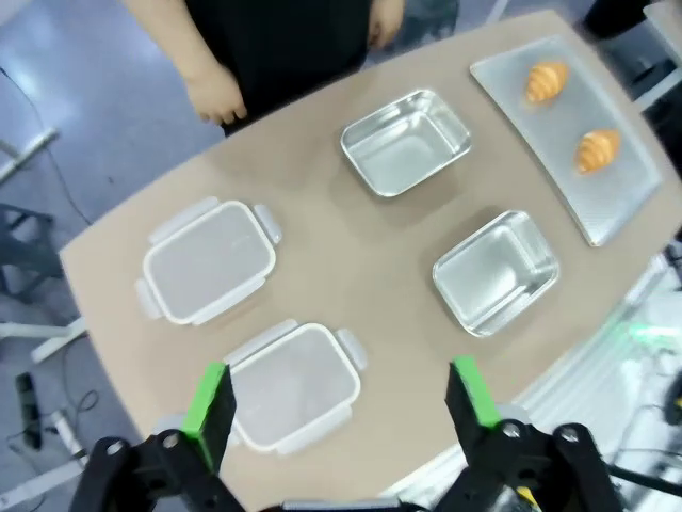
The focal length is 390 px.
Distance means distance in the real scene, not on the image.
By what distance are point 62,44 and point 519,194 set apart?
2.527 m

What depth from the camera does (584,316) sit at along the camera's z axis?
1.888ft

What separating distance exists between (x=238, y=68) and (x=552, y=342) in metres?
0.713

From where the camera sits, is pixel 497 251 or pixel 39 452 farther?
pixel 39 452

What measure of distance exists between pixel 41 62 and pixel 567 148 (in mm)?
2631

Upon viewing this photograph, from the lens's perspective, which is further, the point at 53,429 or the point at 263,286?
the point at 53,429

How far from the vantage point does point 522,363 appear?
0.555 metres

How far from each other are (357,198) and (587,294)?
0.436 metres

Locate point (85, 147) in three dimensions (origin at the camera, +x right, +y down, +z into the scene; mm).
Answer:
(-1212, -542, 1504)

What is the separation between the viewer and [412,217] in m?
0.585

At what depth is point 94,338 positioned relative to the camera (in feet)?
1.704

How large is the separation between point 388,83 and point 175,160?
3.912ft

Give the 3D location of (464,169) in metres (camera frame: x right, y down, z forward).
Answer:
(0.204, -0.153, 0.606)

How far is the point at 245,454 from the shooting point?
1.660ft

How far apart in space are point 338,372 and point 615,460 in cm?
73.1

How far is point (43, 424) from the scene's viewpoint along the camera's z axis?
1.252 meters

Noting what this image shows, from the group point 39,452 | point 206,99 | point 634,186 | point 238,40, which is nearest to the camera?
point 238,40

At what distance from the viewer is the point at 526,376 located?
21.74 inches

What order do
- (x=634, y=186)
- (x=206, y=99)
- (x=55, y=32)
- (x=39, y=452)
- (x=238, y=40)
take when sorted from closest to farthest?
(x=238, y=40) → (x=206, y=99) → (x=634, y=186) → (x=39, y=452) → (x=55, y=32)

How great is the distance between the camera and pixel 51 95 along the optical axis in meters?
1.550

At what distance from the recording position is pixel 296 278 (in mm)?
557

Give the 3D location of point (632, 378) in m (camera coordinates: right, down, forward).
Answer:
(0.687, 0.274, 0.697)

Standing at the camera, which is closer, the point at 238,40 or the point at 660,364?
the point at 238,40
